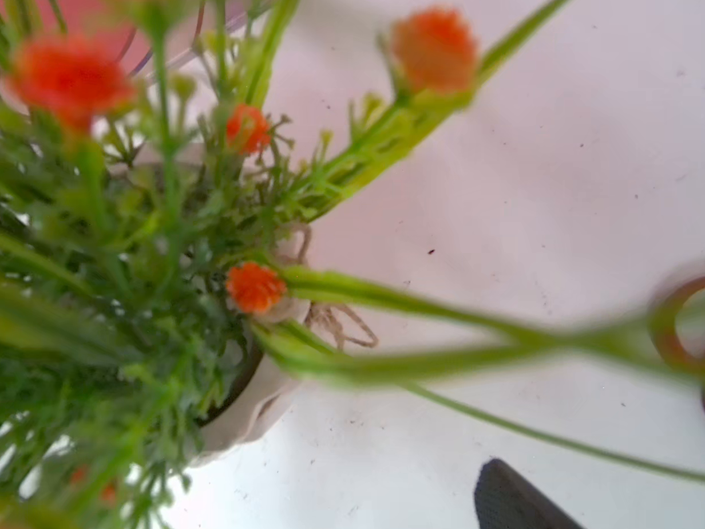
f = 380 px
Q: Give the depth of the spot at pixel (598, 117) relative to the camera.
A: 21.3 centimetres
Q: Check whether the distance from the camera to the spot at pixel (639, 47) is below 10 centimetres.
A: no
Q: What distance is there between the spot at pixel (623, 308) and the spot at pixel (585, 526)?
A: 8.4 centimetres
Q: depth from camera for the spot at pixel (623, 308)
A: 19.1 centimetres
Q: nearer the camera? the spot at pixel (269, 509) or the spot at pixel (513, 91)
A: the spot at pixel (269, 509)
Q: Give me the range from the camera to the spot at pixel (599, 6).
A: 23.0 centimetres
